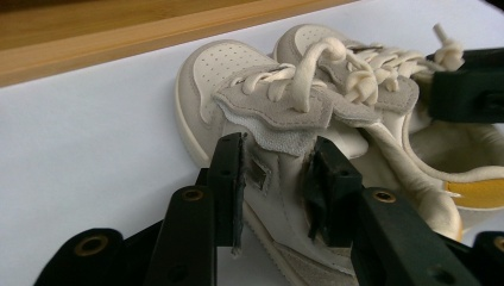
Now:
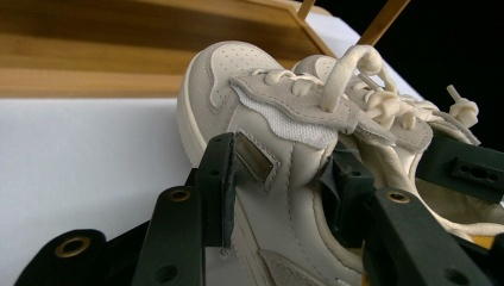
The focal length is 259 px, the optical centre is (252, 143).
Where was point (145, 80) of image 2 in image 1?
[130, 33]
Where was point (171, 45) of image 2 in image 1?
out of view
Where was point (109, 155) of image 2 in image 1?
[118, 124]
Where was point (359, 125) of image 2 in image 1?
moved
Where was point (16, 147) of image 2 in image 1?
[17, 139]
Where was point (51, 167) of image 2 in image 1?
[61, 151]
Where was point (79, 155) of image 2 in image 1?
[86, 132]
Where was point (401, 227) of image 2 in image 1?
on the gripper
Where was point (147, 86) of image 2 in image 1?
[135, 39]
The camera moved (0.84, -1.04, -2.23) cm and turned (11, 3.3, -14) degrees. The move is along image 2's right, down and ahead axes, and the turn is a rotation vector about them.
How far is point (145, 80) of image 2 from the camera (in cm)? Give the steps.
Match in image 1: (130, 33)
Lens distortion: small
With the camera's turn undone = (130, 33) rotated by (-11, -3.3, 14) degrees = (144, 59)
Disparity in y = 59 - 80 = -21 px
Pixels from centre = 59 - 143 = -84 px
Depth = (focal length · move down - pixels from centre · move ahead) / disparity = (259 · (-1.04) - (-84) · (-2.23)) / (-21) = (-269.36 - 187.32) / (-21) = -456.68 / (-21) = 21.7 cm
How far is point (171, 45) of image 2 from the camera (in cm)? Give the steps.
Match in image 1: out of view, so can't triangulate
Depth ≈ 26.5 cm
